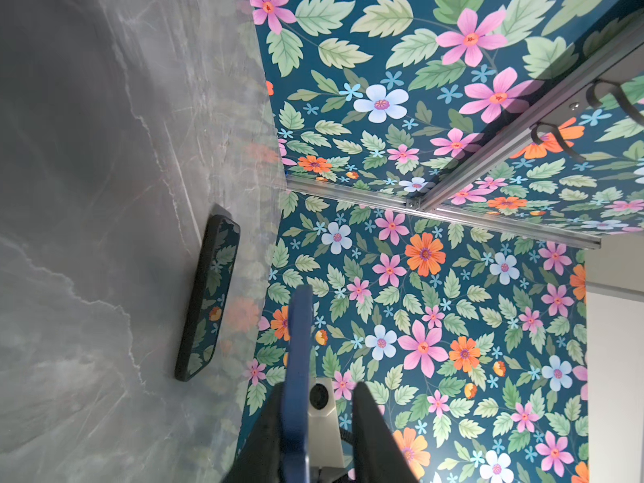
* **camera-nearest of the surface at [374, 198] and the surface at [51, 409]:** the surface at [51, 409]
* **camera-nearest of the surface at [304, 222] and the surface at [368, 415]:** the surface at [368, 415]
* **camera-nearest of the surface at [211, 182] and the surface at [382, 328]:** the surface at [211, 182]
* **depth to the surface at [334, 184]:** 77.8 cm
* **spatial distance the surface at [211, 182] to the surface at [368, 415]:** 23.9 cm
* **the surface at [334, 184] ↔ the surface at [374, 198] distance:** 12.1 cm
